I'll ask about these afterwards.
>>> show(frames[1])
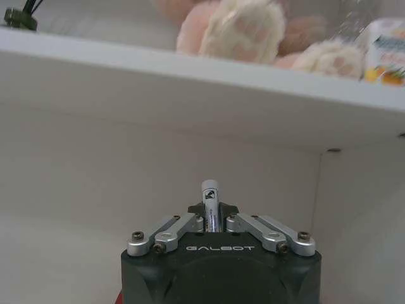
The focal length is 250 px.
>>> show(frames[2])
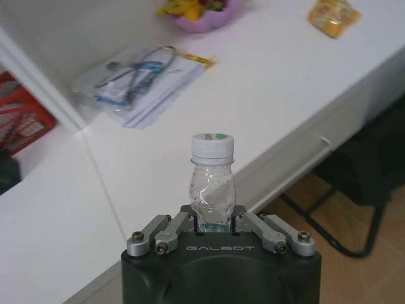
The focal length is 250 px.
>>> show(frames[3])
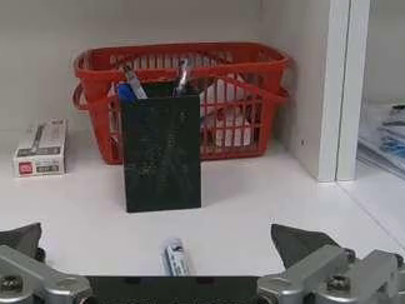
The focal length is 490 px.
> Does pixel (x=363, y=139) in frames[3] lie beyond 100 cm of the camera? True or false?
false
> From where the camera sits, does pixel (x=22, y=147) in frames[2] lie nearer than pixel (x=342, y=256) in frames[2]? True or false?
true
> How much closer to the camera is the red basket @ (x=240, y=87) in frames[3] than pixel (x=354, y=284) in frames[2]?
33.5 cm
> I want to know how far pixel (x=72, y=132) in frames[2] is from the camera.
~54.3 cm
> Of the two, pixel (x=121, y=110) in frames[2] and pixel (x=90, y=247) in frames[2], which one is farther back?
pixel (x=121, y=110) in frames[2]
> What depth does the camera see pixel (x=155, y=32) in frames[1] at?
~40.9 cm
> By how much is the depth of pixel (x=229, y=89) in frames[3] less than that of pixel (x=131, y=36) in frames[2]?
15.2 cm
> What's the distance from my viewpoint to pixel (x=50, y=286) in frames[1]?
~37.3 cm
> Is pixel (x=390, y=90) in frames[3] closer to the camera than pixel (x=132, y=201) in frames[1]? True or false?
false
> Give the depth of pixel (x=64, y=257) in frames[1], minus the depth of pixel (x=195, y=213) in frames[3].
-9.3 cm
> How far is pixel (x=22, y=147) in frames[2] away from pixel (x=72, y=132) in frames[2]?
~14.5 cm
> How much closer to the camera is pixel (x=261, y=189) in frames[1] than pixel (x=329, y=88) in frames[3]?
12.8 cm
